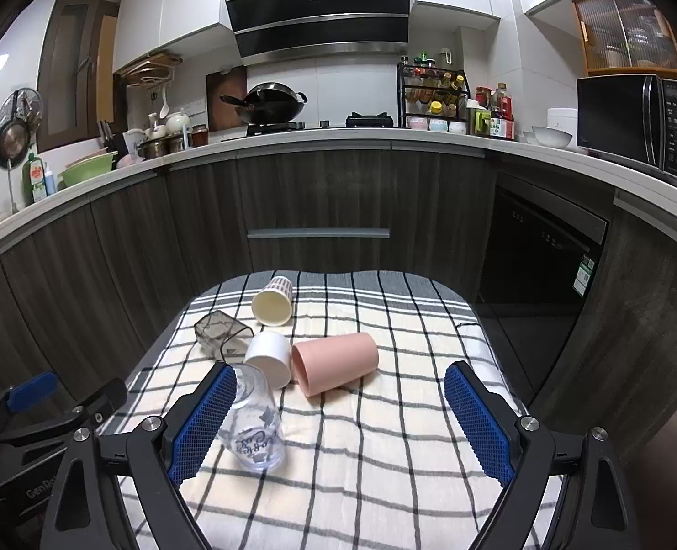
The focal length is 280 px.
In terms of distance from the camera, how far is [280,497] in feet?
0.745

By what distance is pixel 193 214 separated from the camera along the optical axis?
1137 millimetres

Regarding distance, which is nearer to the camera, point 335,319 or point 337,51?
point 335,319

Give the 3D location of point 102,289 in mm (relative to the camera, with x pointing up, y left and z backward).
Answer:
(-38, 835, -735)

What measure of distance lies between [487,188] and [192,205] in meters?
1.240

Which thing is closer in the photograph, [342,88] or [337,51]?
[337,51]

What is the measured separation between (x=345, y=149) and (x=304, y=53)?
0.798 meters

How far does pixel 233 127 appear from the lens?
1.436 metres

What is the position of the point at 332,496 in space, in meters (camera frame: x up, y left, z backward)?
(-0.232, 0.007, -0.230)

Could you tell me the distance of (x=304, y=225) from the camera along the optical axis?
1121 mm

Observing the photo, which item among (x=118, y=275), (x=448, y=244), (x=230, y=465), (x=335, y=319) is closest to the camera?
(x=230, y=465)

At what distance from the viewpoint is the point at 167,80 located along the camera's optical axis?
119.2 centimetres

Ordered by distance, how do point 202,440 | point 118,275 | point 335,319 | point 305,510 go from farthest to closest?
point 118,275 > point 335,319 > point 305,510 > point 202,440

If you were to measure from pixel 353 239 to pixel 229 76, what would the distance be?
1.264 meters

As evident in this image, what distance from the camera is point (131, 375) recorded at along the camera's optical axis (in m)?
0.859

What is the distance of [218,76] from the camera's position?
127.4cm

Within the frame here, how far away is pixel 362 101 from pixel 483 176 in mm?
818

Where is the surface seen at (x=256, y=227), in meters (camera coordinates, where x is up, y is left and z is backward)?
(0.201, 0.345, -1.146)

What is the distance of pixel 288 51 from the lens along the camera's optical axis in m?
1.149

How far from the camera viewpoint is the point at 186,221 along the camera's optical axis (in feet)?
3.800

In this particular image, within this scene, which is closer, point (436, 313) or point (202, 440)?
point (202, 440)

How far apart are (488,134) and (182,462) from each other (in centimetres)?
130.1

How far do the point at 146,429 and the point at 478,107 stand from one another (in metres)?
1.454
